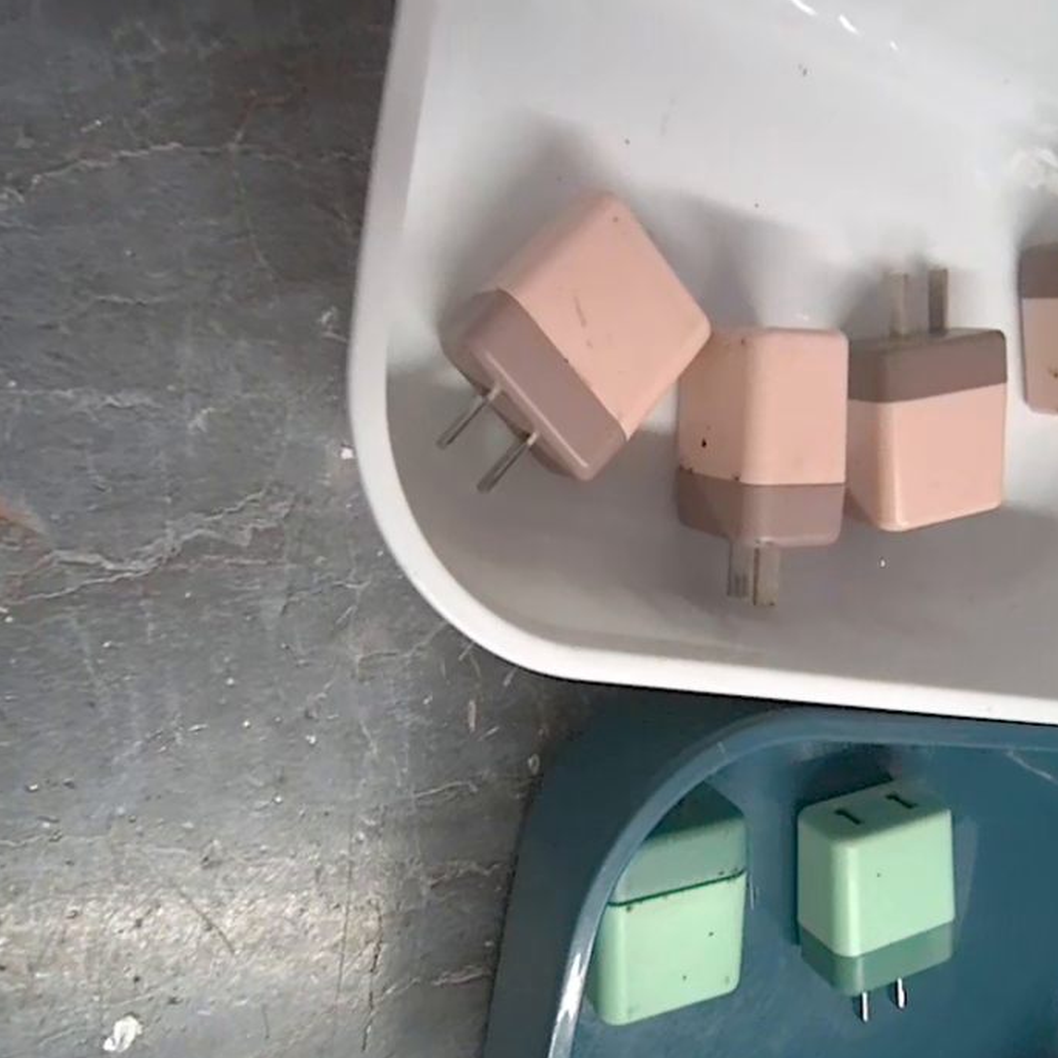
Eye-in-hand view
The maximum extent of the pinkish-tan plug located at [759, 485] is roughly 6 centimetres.
